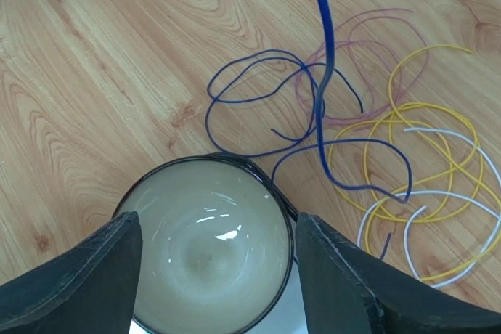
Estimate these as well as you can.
quick check: the bowl near (202,250) left or right of the tool tip
Answer:
left
how much further forward from the jaw tips to the bowl near (202,250)
(in mm) Just the number.
Answer:
108
